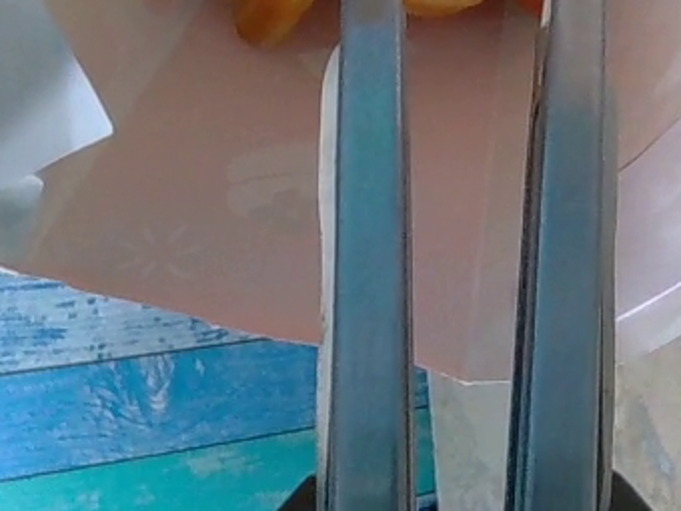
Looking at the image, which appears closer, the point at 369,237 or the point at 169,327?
the point at 369,237

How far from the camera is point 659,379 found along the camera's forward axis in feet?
0.91

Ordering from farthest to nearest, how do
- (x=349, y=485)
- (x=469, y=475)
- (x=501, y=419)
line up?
(x=469, y=475) → (x=501, y=419) → (x=349, y=485)

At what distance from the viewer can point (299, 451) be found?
2.186 ft

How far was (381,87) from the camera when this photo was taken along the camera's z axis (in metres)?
0.08

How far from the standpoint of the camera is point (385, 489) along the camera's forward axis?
7.3 cm

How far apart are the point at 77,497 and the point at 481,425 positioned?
33.4 centimetres

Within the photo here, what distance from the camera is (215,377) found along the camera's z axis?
64.5 cm

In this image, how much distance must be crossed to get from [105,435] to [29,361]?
0.261 feet

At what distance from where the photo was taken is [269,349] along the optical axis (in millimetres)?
650

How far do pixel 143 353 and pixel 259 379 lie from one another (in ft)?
0.30

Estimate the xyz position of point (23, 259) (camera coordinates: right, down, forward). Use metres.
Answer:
(-0.076, 0.001, 0.201)

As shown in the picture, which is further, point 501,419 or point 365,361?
point 501,419

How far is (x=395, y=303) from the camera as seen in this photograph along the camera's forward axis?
0.08 m

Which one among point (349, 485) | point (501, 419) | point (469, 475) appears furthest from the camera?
point (469, 475)

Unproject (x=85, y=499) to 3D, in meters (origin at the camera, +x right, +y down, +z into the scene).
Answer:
(-0.194, 0.188, 0.638)

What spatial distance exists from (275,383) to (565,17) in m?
0.59

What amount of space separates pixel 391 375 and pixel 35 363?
1.943 feet

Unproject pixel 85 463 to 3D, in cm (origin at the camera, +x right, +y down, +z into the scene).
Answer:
(-19.3, 15.9, 63.4)

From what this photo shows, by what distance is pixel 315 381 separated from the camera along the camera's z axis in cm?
66.1

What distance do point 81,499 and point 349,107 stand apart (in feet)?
2.04

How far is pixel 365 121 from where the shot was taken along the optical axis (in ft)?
0.27

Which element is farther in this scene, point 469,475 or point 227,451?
point 227,451
